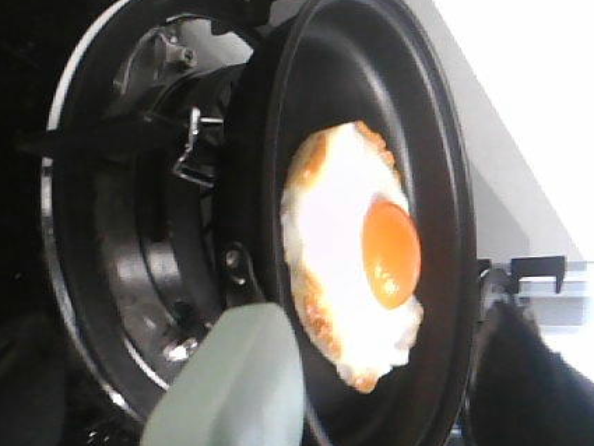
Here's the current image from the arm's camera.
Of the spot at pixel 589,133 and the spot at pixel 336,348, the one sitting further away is the spot at pixel 589,133.
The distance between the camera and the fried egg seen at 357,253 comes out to 239 mm.
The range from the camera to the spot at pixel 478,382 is 105 mm.
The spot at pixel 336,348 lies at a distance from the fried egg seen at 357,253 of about 36 mm.
